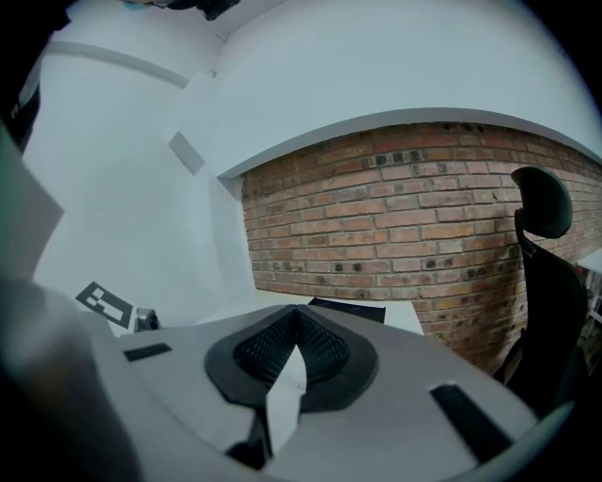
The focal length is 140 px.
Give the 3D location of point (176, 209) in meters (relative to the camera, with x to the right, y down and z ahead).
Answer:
(-0.627, -0.147, 0.580)

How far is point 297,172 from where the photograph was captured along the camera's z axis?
0.610 metres

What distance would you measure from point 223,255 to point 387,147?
871 millimetres

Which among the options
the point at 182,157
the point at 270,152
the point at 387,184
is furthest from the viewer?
the point at 182,157

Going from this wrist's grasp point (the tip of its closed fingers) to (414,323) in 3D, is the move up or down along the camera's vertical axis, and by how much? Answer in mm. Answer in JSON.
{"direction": "down", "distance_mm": 216}

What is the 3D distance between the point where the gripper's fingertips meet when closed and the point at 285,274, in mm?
613

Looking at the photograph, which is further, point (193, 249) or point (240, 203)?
point (240, 203)

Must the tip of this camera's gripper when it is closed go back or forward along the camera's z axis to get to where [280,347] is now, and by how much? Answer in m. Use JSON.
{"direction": "back", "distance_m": 0.028}

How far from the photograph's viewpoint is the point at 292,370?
276 mm

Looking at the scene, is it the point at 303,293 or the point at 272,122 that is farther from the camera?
the point at 303,293

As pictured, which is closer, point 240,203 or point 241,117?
point 241,117

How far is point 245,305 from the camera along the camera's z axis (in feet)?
2.051

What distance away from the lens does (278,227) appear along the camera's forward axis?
2.256 ft

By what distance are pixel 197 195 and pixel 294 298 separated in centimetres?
74.6

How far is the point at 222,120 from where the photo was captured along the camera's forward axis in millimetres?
586

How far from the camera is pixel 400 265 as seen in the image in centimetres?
46.9

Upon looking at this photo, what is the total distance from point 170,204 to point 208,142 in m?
0.378

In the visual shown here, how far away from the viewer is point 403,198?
442 mm

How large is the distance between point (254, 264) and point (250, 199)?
36.9 centimetres

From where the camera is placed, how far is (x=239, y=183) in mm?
771

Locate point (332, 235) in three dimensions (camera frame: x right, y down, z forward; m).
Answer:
(0.135, -0.010, 0.576)

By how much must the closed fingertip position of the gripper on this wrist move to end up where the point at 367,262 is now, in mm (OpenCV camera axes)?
(273, 41, 418)

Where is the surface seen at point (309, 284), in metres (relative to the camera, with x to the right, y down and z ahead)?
(0.047, 0.219, 0.647)

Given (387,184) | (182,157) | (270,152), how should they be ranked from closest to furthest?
(387,184) → (270,152) → (182,157)

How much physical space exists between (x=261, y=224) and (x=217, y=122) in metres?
0.649

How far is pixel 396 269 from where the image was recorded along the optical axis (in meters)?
0.477

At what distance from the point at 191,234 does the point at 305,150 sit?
2.337 feet
